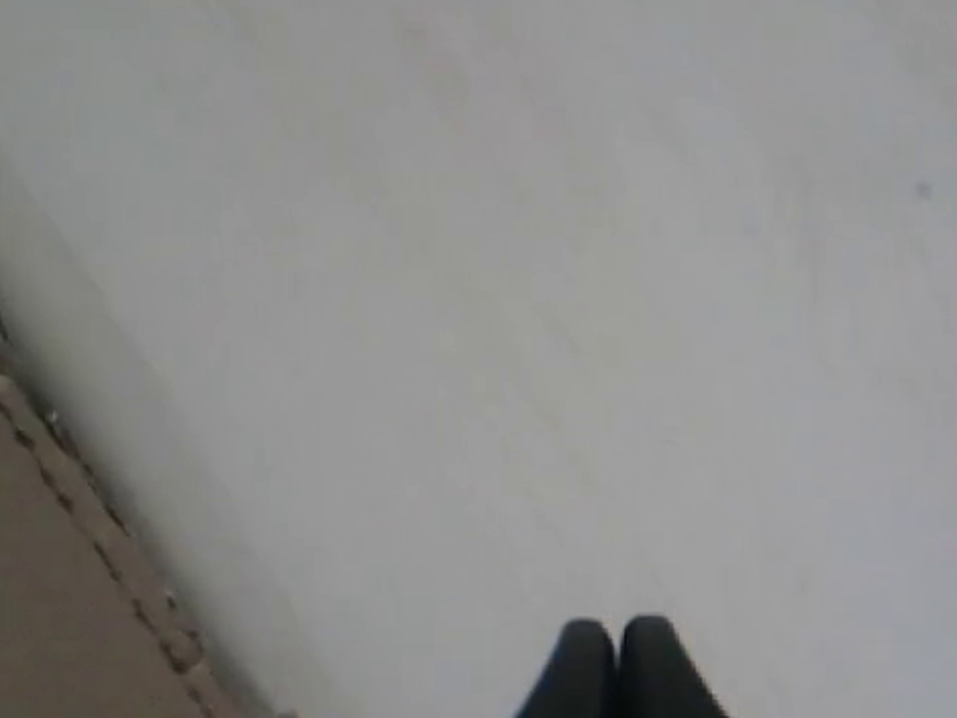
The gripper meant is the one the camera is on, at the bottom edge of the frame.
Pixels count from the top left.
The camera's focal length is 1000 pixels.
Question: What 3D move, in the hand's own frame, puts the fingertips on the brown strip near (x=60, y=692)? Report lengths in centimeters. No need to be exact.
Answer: left: 13, down: 7, forward: 10

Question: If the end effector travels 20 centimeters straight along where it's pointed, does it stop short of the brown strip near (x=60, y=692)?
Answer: no

